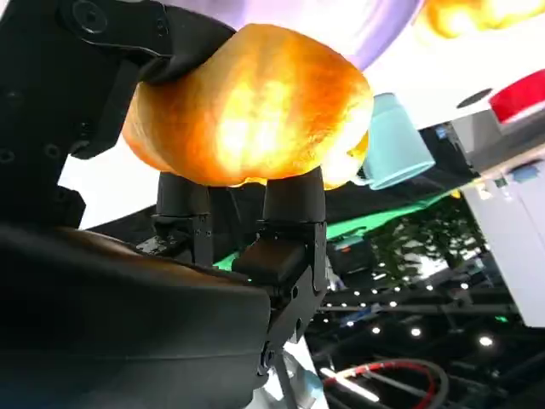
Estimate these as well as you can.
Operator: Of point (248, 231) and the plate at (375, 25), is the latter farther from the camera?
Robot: no
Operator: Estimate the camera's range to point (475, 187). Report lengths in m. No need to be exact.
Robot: 2.0 m
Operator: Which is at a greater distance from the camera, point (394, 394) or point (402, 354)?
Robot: point (402, 354)
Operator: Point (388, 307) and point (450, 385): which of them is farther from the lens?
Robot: point (388, 307)
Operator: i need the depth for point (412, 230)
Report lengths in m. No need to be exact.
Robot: 3.8 m
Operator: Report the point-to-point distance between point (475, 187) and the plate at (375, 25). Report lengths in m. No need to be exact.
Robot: 2.1 m
